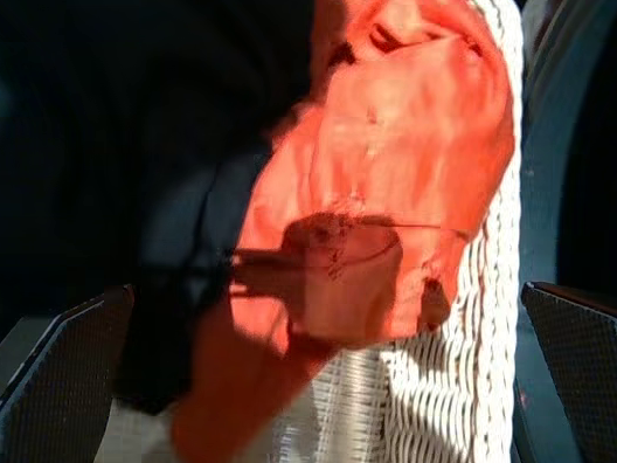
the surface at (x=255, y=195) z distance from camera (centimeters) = 19.1
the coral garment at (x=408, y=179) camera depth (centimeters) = 18.1
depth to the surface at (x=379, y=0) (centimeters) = 18.5
